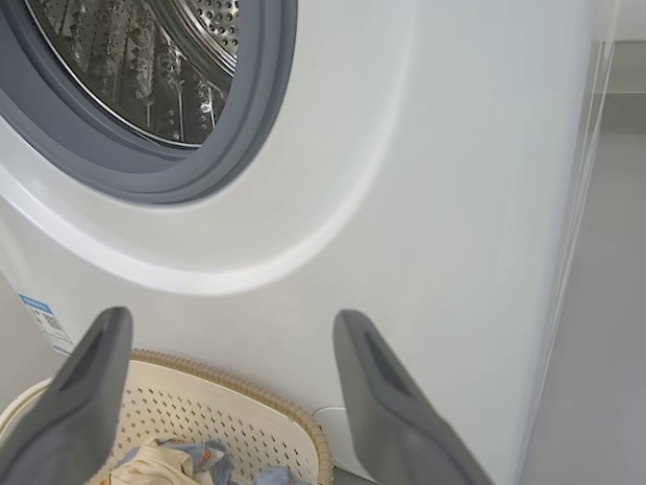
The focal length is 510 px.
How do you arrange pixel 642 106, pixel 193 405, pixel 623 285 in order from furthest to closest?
pixel 642 106, pixel 623 285, pixel 193 405

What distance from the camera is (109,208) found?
0.439 metres

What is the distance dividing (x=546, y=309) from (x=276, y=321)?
18.4 cm

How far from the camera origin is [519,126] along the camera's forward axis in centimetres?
24.4

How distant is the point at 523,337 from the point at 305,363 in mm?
166

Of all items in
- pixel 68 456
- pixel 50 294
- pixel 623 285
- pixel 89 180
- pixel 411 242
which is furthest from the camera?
pixel 623 285

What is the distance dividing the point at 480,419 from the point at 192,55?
55.5cm

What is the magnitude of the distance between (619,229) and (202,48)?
61.9cm

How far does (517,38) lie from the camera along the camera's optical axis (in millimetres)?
225

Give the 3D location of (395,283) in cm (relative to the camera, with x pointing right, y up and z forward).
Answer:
(4.2, -2.5, 32.5)

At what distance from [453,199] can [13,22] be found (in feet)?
1.373

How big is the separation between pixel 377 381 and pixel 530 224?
0.670ft

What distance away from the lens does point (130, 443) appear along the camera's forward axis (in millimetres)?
541

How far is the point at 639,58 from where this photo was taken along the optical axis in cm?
107.1

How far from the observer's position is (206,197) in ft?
1.259

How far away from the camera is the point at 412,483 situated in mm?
72

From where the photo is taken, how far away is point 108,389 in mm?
81

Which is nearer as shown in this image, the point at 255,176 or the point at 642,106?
the point at 255,176

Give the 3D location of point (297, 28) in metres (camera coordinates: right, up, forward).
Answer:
(-0.015, 0.112, 0.280)

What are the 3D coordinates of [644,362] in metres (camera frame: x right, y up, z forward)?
(0.335, -0.129, 0.605)

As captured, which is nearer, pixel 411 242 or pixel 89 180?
pixel 411 242

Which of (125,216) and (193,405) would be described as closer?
(125,216)

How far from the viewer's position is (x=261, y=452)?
48.0 centimetres
